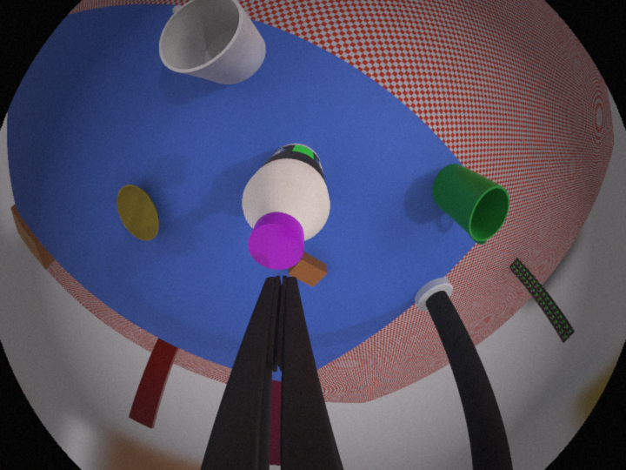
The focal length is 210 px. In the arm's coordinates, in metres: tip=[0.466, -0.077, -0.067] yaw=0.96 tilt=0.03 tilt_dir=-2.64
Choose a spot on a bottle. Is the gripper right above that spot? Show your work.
Bottle: pixel (289, 197)
Going straight down, the gripper lands at: (286, 253)
Gap right in the picture ≈ 0.000 m
Gap up in the picture ≈ 0.021 m
Picture right, in the arm's axes = (cos(yaw), sin(yaw)) = (cos(0.96), sin(0.96)) = (0.574, 0.819)
Picture up, in the arm's axes = (-sin(yaw), cos(yaw)) = (-0.819, 0.574)
Move = gap right · picture right + gap up · picture up = 0.000 · (0.574, 0.819) + 0.021 · (-0.819, 0.574) = (-0.017, 0.012) m
New position = tip + move = (0.466, -0.077) + (-0.017, 0.012) = (0.449, -0.065) m
Distance to move = √((-0.017)² + 0.012²) = 0.021 m
Lined up (within 0.02 m)? 0.021 ≥ 0.02, so no
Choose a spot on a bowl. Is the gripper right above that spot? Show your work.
Bowl: pixel (137, 212)
Going straight down, the gripper lands at: (286, 253)
Gap right in the picture ≈ -0.294 m
Gap up in the picture ≈ -0.046 m (as if seen from straight overhead; perspective puts the point's pixel above the landing spot)
Picture right, in the arm's axes = (cos(yaw), sin(yaw)) = (cos(0.96), sin(0.96)) = (0.574, 0.819)
Picture up, in the arm's axes = (-sin(yaw), cos(yaw)) = (-0.819, 0.574)
Move = gap right · picture right + gap up · picture up = -0.294 · (0.574, 0.819) + (-0.046) · (-0.819, 0.574) = (-0.131, -0.267) m
New position = tip + move = (0.466, -0.077) + (-0.131, -0.267) = (0.335, -0.344) m
Distance to move = √((-0.131)² + (-0.267)²) = 0.297 m
Lined up (within 0.02 m)? 0.297 ≥ 0.02, so no
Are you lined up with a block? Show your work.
Block: pixel (309, 270)
Going straight down, the gripper lands at: (286, 253)
Gap right in the picture ≈ 0.011 m
Gap up in the picture ≈ -0.146 m
Picture right, in the arm's axes = (cos(yaw), sin(yaw)) = (cos(0.96), sin(0.96)) = (0.574, 0.819)
Picture up, in the arm's axes = (-sin(yaw), cos(yaw)) = (-0.819, 0.574)
Move = gap right · picture right + gap up · picture up = 0.011 · (0.574, 0.819) + (-0.146) · (-0.819, 0.574) = (0.126, -0.075) m
New position = tip + move = (0.466, -0.077) + (0.126, -0.075) = (0.592, -0.152) m
Distance to move = √(0.126² + (-0.075)²) = 0.147 m
Lined up (within 0.02 m)? 0.147 ≥ 0.02, so no
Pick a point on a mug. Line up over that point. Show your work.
Mug: pixel (463, 198)
Going straight down, the gripper lands at: (286, 253)
Gap right in the picture ≈ 0.196 m
Gap up in the picture ≈ -0.001 m
Picture right, in the arm's axes = (cos(yaw), sin(yaw)) = (cos(0.96), sin(0.96)) = (0.574, 0.819)
Picture up, in the arm's axes = (-sin(yaw), cos(yaw)) = (-0.819, 0.574)
Move = gap right · picture right + gap up · picture up = 0.196 · (0.574, 0.819) + (-0.001) · (-0.819, 0.574) = (0.113, 0.160) m
New position = tip + move = (0.466, -0.077) + (0.113, 0.160) = (0.579, 0.083) m
Distance to move = √(0.113² + 0.160²) = 0.196 m
Already lined up (within 0.02 m)? 0.196 ≥ 0.02, so no
